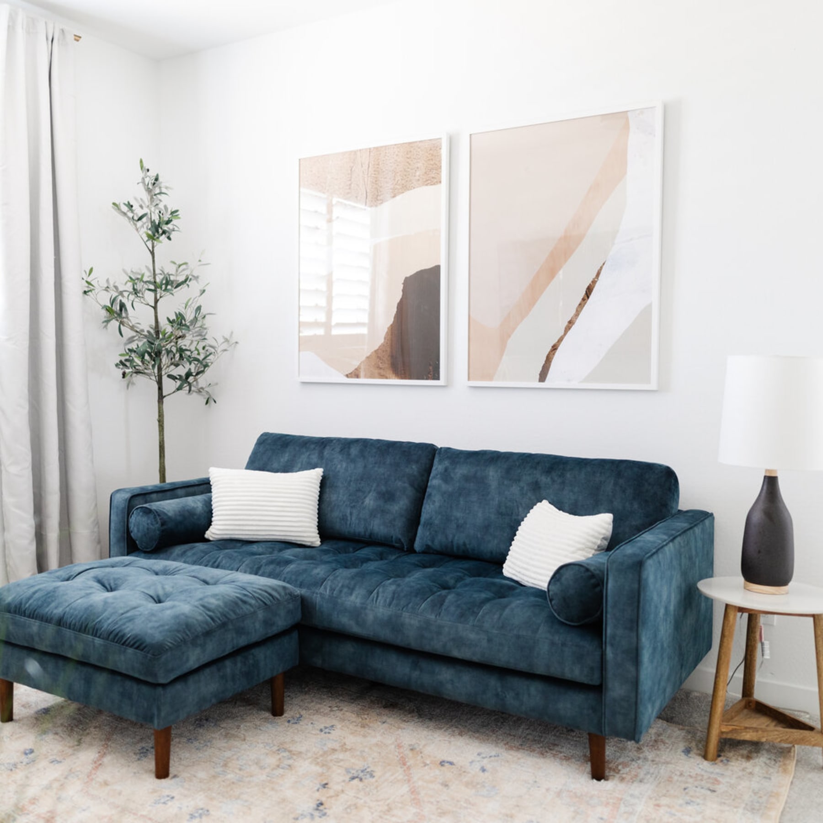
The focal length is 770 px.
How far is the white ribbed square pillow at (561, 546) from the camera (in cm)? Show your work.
Edges: (517, 530), (605, 550)
Real size ≈ 29.6 cm
Apparent size = √((605 − 517)² + (550 − 530)²) = 90 px
Depth = focal length × real size / apparent size = 770 × 29.6 / 90 = 253.2 cm
